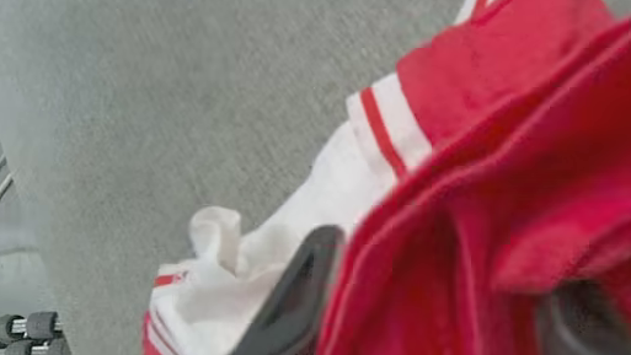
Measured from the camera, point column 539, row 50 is 13 cm away.
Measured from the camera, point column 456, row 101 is 14 cm away.
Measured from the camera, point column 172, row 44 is 25 cm away.
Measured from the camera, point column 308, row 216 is 16 cm away.
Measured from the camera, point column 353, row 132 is 15 cm away.
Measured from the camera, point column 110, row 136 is 26 cm away.
